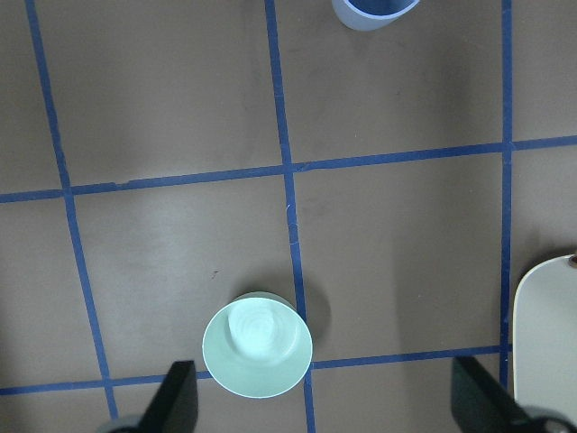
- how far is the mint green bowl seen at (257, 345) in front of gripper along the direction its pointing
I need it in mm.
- Approx. 325mm.
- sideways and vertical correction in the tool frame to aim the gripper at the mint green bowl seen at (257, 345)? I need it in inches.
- It's 2.1in to the left and 5.2in down in the gripper's frame.
